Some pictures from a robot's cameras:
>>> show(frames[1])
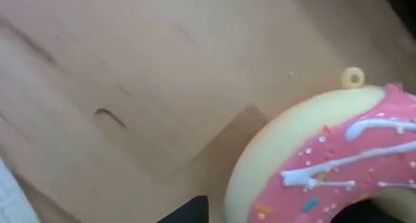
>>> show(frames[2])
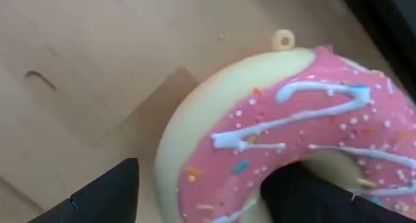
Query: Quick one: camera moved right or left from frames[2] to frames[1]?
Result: left
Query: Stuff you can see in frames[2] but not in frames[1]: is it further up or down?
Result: down
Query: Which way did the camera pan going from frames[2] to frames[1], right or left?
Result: left
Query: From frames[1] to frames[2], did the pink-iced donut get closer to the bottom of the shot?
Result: no
